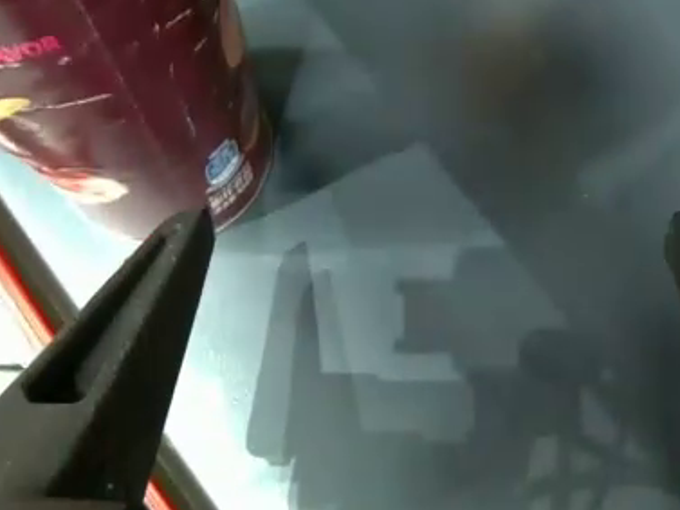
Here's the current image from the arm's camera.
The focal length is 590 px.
What's the range from the camera to the spot at (462, 341)? No need to be exact. Don't use digits.
Answer: Twenty centimetres
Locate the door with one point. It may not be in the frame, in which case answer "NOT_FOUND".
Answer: NOT_FOUND
How long would a straight line from the spot at (677, 465) to the spot at (105, 137) be? No need to be exact. Don't use digits.
Answer: Twenty centimetres
Locate a can with one point. It may not be in the frame, in which case answer "NOT_FOUND".
Answer: (64, 45)
